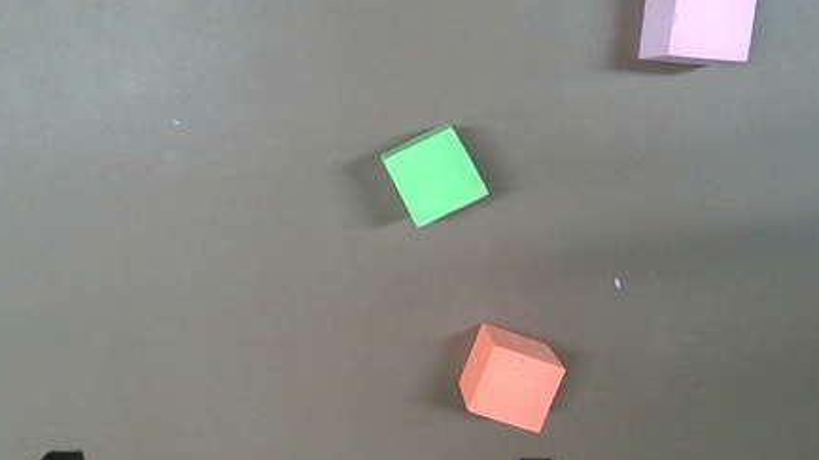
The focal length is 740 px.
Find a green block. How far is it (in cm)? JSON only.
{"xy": [437, 180], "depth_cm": 56.1}
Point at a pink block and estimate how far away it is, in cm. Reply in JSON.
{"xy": [697, 21], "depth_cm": 53.8}
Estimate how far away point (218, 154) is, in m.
0.621
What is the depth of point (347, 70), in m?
0.608
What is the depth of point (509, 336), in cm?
63.1
